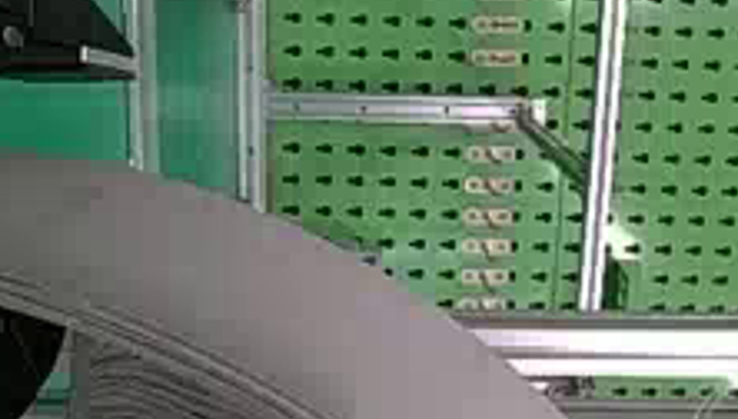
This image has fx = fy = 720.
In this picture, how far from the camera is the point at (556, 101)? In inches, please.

Maybe 42.8 inches.

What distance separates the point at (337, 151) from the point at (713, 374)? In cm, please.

About 86.9 centimeters, straight-line.

